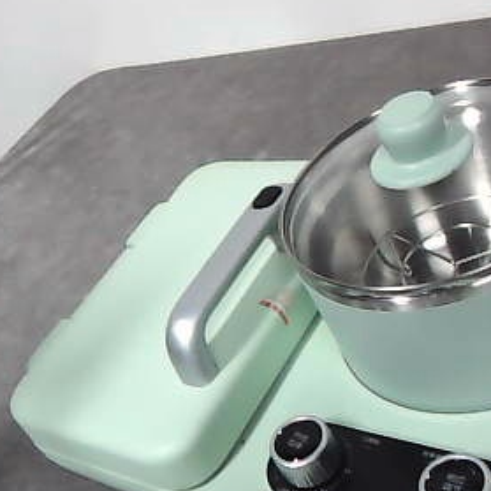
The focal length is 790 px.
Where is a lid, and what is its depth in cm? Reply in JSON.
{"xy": [469, 178], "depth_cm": 39.5}
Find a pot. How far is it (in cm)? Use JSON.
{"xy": [446, 234], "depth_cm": 40.2}
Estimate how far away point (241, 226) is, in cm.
46.7
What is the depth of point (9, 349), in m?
0.719
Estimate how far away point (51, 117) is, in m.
1.062
